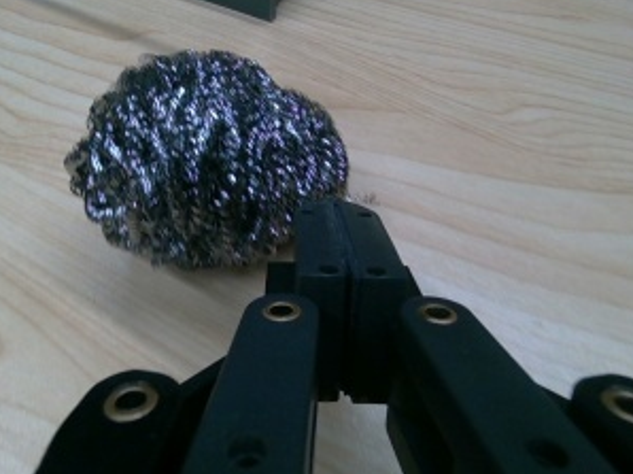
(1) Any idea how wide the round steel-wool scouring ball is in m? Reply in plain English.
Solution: To grasp the round steel-wool scouring ball, the gripper must open about 0.058 meters.
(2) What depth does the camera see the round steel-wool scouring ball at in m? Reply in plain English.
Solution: Measured from the camera, the round steel-wool scouring ball is 0.103 meters away.
